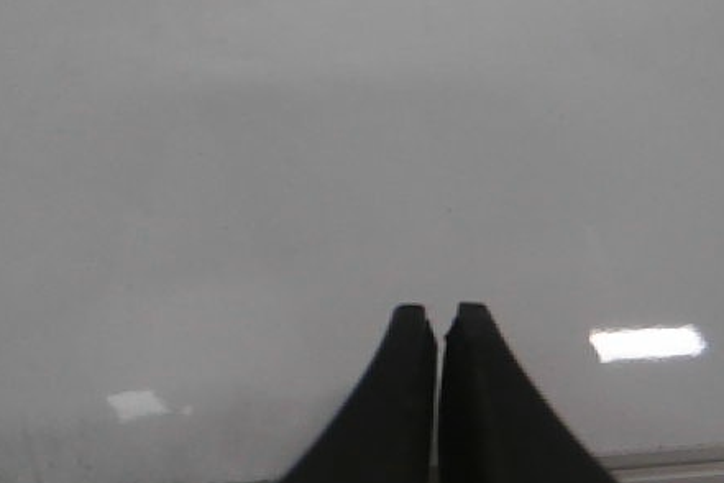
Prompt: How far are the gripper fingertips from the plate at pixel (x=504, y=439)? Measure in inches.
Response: plate not visible

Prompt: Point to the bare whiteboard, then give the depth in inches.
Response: (x=407, y=68), 6.4 inches

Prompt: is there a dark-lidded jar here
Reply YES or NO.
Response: NO

